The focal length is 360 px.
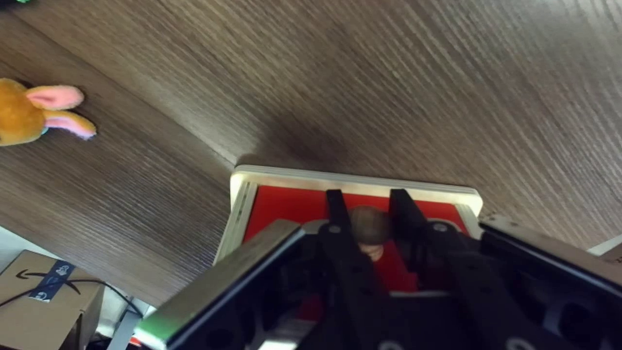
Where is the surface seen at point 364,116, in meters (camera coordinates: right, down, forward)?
(0.030, -0.033, 0.197)

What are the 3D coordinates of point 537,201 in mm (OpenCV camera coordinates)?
(140, 16, 220)

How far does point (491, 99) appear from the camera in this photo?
0.612 ft

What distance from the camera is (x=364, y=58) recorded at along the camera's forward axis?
179mm

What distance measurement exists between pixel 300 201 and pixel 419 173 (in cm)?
7.5

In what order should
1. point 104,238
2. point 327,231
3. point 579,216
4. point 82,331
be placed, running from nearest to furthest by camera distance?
point 327,231, point 579,216, point 104,238, point 82,331

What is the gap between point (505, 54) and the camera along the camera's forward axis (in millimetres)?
174

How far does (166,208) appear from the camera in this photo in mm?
243

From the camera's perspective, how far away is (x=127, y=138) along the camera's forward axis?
0.702 feet

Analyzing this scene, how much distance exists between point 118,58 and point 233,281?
15.1 centimetres

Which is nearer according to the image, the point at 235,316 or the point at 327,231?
the point at 235,316

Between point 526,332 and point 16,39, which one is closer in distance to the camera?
point 526,332

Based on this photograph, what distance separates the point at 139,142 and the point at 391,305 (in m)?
0.187

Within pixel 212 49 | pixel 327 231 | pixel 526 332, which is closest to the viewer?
pixel 526 332

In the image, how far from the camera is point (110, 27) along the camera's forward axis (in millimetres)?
179

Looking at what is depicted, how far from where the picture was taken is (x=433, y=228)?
12.6 cm

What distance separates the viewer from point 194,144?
8.41 inches

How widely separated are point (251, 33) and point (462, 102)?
115 millimetres

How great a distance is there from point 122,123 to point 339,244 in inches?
6.32

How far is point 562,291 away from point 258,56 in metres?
0.158

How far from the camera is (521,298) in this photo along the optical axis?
0.110 meters

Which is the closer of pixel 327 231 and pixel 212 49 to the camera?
pixel 327 231

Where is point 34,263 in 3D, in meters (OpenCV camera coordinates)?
(-0.939, 0.298, 1.213)
